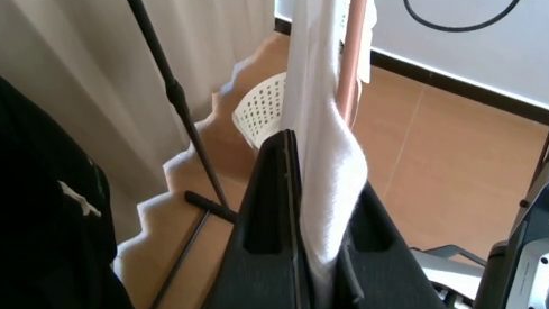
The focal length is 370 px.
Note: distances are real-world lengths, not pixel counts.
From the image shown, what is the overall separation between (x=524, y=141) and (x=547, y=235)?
4.248ft

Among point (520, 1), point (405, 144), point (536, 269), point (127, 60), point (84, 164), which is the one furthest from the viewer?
point (405, 144)

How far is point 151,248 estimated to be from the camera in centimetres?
136.0

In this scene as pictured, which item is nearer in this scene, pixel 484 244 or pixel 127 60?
pixel 127 60

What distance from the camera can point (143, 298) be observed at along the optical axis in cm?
128.0

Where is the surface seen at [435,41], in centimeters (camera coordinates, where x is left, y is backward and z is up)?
(-64.7, -147.5, 46.0)

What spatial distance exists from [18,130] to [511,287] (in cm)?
63.4

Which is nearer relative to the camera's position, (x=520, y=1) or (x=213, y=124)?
(x=520, y=1)

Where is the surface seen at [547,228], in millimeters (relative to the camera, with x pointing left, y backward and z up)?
(-328, -434, -89)

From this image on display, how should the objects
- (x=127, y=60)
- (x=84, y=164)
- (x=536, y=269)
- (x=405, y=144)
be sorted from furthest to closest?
(x=405, y=144)
(x=127, y=60)
(x=84, y=164)
(x=536, y=269)

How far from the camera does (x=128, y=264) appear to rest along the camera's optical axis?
1.34 m

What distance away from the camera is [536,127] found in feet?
4.99

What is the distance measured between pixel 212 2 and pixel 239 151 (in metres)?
0.60

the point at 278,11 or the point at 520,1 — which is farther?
the point at 278,11

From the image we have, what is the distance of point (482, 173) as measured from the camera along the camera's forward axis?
145.3 centimetres

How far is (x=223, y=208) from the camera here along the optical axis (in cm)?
139.7

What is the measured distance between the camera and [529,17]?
1.21 metres

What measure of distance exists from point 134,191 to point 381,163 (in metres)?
0.96

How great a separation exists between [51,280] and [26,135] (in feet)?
0.67

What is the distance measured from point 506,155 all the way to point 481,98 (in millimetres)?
270

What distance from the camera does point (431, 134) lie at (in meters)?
1.55

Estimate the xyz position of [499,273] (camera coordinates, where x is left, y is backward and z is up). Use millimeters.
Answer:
(-288, -464, -153)

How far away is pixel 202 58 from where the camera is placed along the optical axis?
4.301 feet
